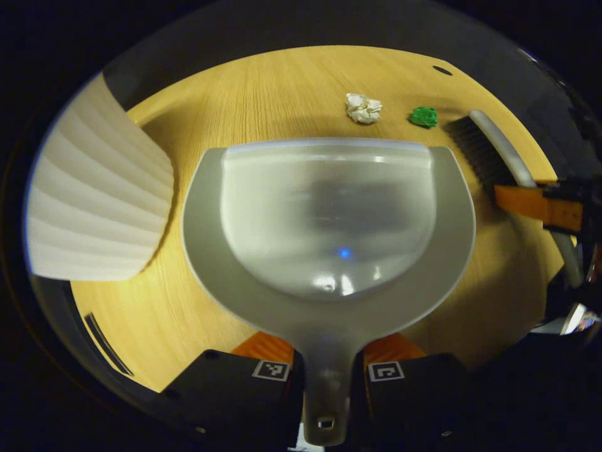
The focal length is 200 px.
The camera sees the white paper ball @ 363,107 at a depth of 26.4 centimeters.
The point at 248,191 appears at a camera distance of 16.5 centimeters.
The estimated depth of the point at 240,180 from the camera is 16.7 centimeters.
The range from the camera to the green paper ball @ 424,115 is 27.1 centimeters.
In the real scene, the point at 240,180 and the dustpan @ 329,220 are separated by 8.7 centimeters, point to point.
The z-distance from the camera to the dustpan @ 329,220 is 15.5 centimeters.
